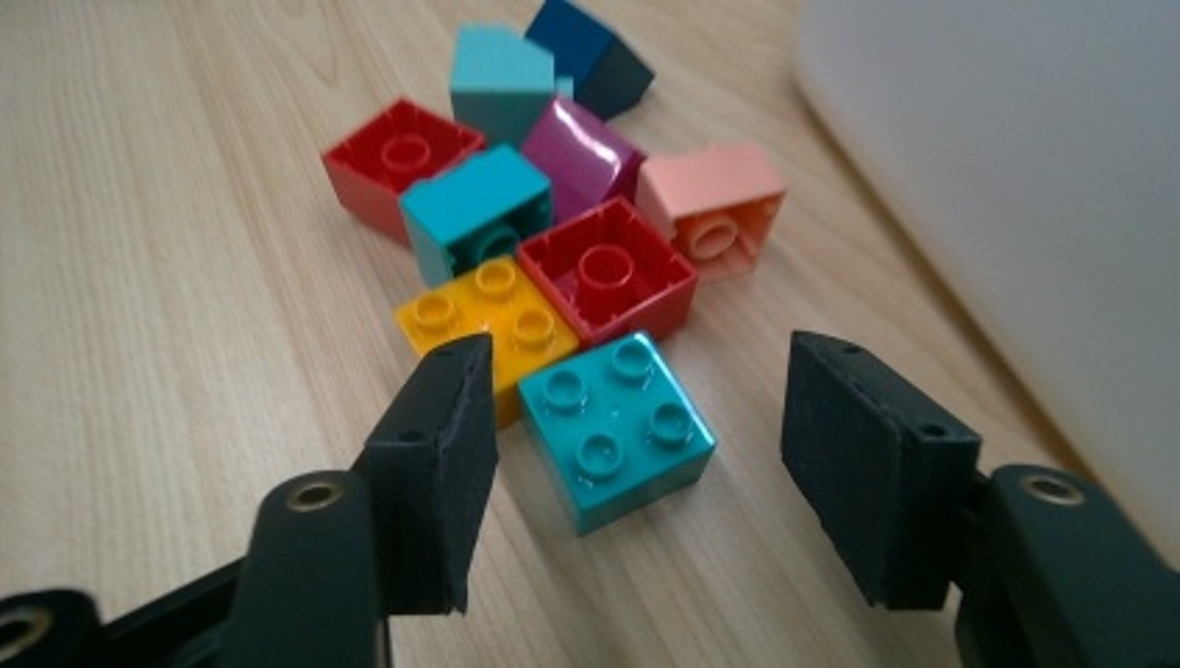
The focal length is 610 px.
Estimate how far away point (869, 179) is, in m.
0.180
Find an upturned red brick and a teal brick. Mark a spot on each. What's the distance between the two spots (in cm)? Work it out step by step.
Upturned red brick: pixel (608, 271), depth ≈ 14.8 cm
Teal brick: pixel (613, 424), depth ≈ 12.3 cm
Offset across the image ≈ 3.4 cm
Depth offset = 14.8 - 12.3 = 2.5 cm
Straight-line distance = √(offset across the image² + depth offset²) = √(3.4² + 2.5²) = 4.2 cm
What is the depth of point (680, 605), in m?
0.123
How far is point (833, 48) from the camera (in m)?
0.182
